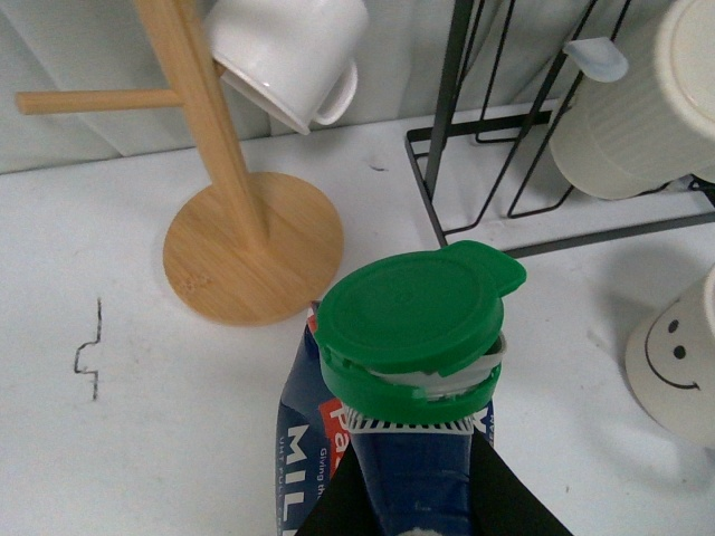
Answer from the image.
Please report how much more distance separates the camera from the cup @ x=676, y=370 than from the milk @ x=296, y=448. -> approximately 4.2 inches
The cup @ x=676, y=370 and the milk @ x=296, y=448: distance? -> approximately 8.3 inches
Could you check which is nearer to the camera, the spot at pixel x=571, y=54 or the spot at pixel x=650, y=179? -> the spot at pixel x=571, y=54
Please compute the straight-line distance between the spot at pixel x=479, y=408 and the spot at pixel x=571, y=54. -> approximately 7.0 inches
